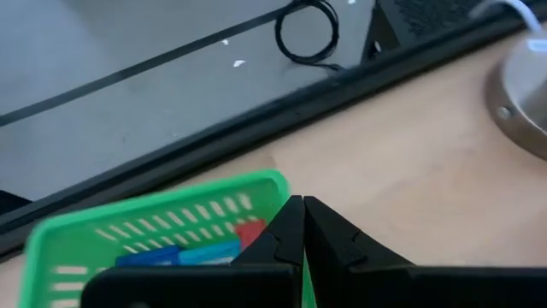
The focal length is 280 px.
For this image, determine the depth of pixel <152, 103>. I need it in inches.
51.7 inches from the camera.
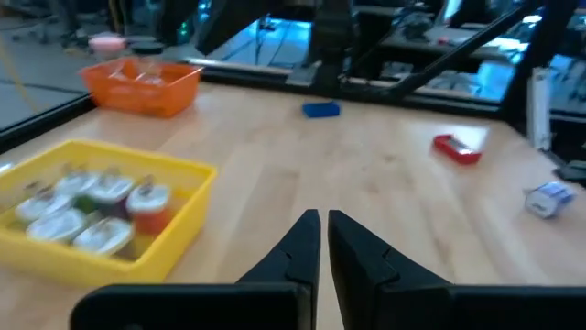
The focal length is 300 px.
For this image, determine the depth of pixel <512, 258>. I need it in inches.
10.8 inches from the camera.
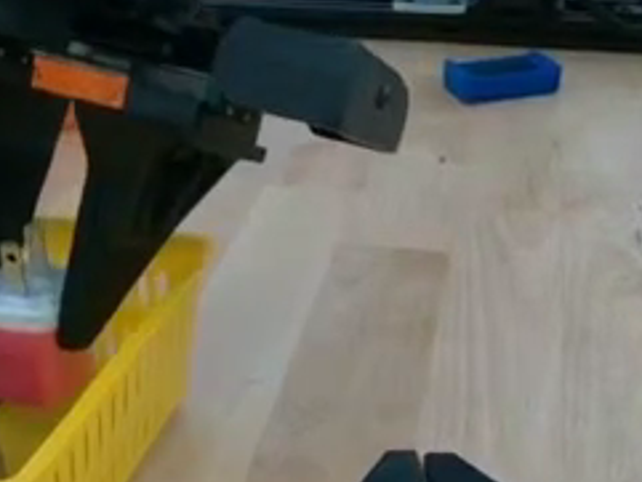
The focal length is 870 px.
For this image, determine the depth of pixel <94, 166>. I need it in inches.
9.0 inches from the camera.
